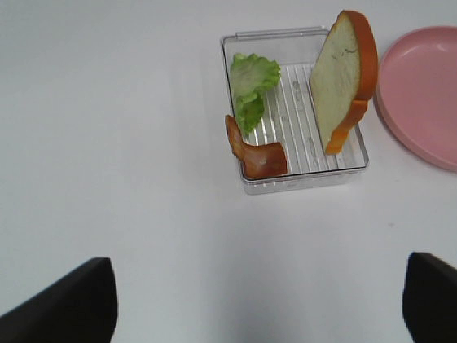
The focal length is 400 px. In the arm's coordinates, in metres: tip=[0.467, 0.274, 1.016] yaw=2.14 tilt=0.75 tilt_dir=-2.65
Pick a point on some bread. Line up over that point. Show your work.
Bread: at (343, 79)
Spot straight below the gripper: (230, 323)
Error right in the image: about 0.102 m
Error up in the image: about 0.227 m
Image right, in the arm's axes = (cos(yaw), sin(yaw)) = (cos(2.14), sin(2.14)) = (-0.539, 0.842)
Image up, in the arm's axes = (-sin(yaw), cos(yaw)) = (-0.842, -0.539)
Move = error right * image right + error up * image up = 0.102 * (-0.539, 0.842) + 0.227 * (-0.842, -0.539) = (-0.246, -0.036) m
New position = tip + move = (0.467, 0.274) + (-0.246, -0.036) = (0.221, 0.238) m
Length of the move = sqrt((-0.246)^2 + (-0.036)^2) = 0.249 m
Lined up before the move (within 0.02 m)? 0.249 >= 0.02, so no
